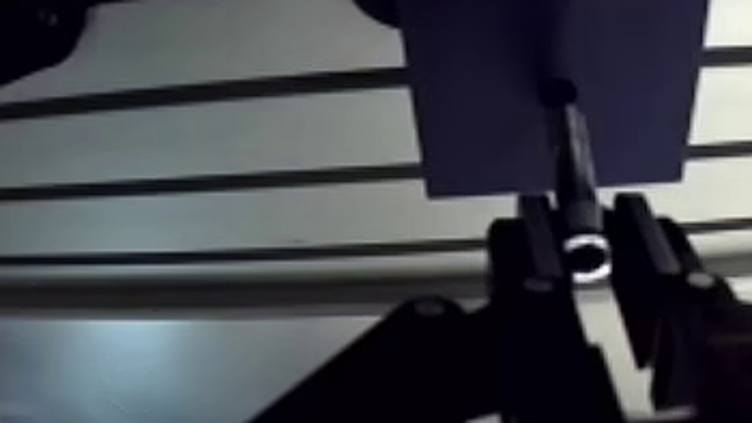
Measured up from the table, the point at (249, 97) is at 0.000 m.
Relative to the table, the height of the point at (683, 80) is 0.071 m.
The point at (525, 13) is 0.071 m above the table.
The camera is 0.226 m above the table.
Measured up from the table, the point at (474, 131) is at 0.072 m.
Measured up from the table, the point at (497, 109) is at 0.071 m.
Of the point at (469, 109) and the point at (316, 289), the point at (316, 289) is lower.
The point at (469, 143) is 0.071 m above the table.
